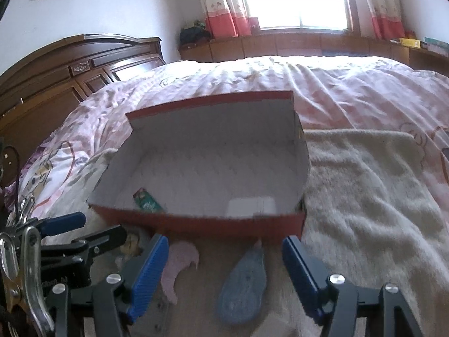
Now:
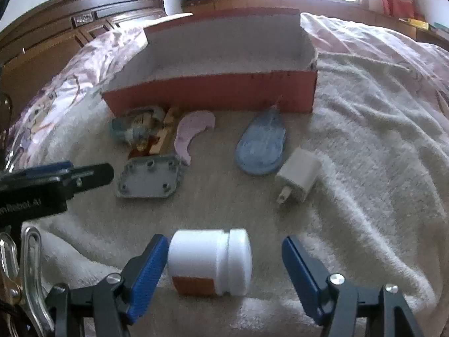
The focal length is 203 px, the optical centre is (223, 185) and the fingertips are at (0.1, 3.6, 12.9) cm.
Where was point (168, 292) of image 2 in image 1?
out of view
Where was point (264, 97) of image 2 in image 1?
[248, 234]
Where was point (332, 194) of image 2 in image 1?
out of view
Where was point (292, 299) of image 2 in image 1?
out of view
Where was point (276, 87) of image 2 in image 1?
[261, 228]
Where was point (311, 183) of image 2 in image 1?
out of view
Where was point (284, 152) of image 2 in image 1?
[263, 301]
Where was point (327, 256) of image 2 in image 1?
out of view
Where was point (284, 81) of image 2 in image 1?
[268, 224]
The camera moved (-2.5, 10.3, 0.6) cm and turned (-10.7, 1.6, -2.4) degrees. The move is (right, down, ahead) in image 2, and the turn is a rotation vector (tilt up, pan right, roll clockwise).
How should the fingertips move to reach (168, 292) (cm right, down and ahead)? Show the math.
In image 1: out of view, so can't triangulate
Depth ≈ 11.7 cm
Right of the camera ≈ -3.6 cm
Down from the camera ≈ 7.0 cm
Offset = (right, down, depth) - fingertips = (-3.6, 7.0, 11.7) - (0.1, 3.6, 12.9) = (-3.7, 3.4, -1.2) cm
Between the fingers? no
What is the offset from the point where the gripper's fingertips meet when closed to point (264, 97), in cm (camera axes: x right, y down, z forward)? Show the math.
In image 1: (248, 234)
Lens distortion: too large to triangulate
Depth ≈ 19.2 cm
Right of the camera ≈ 4.2 cm
Down from the camera ≈ -9.0 cm
Offset = (right, down, depth) - fingertips = (4.2, -9.0, 19.2) - (0.1, 3.6, 12.9) = (4.1, -12.6, 6.3) cm
Between the fingers? no
